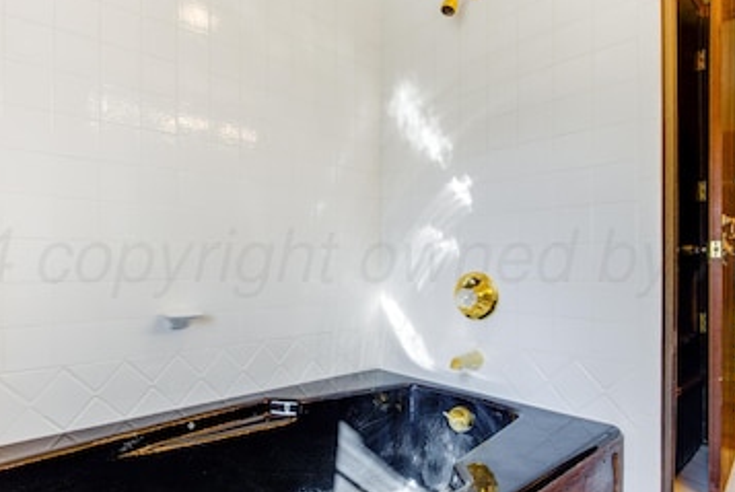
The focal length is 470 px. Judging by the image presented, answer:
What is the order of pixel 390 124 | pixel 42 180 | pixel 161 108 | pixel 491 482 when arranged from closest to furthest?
pixel 491 482 < pixel 42 180 < pixel 161 108 < pixel 390 124

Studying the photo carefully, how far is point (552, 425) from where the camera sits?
148 centimetres

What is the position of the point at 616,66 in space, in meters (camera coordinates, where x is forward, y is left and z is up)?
(1.56, -0.74, 0.54)

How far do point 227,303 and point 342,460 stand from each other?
2.33 feet

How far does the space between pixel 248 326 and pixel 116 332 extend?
47 centimetres

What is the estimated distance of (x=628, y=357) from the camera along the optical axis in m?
1.50

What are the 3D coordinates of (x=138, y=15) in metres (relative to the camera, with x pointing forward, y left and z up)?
(1.48, 0.75, 0.74)

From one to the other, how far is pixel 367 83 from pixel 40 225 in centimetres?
148

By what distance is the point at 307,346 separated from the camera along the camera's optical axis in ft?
6.30

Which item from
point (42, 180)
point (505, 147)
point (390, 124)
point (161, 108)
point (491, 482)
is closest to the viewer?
point (491, 482)

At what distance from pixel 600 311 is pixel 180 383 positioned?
1384 mm

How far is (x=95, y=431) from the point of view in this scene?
1.30 m

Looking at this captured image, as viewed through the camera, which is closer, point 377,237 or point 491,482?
point 491,482

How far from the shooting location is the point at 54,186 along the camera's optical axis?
129 centimetres

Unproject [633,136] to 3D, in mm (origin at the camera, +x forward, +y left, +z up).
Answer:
(1520, -775, 322)

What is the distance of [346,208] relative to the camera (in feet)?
6.88

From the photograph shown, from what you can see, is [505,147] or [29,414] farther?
[505,147]

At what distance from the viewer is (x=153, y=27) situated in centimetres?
151

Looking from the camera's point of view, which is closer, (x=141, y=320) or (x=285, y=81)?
(x=141, y=320)

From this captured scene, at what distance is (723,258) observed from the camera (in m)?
1.98

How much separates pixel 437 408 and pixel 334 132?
120 cm

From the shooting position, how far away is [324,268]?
6.55 feet

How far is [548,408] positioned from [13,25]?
2.00 metres
